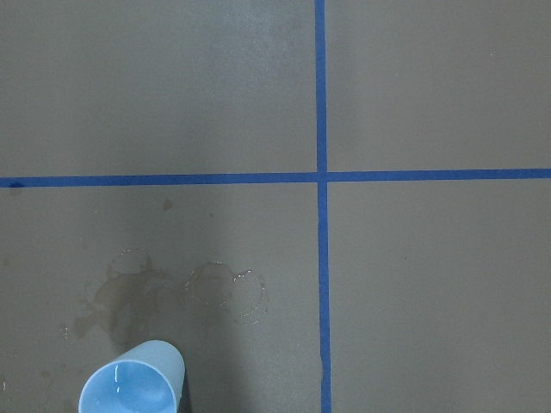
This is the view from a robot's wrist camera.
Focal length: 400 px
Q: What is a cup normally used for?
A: Holding drinks
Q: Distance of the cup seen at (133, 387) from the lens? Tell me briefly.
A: Approximately 376 mm.
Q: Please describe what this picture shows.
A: A light blue cup lies on its side near wet marks on a grey surface divided by crossing blue lines.
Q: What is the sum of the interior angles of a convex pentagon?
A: The interior angles of a convex pentagon add up to 540 degrees.
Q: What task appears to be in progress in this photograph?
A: Possibly cleaning up a spill
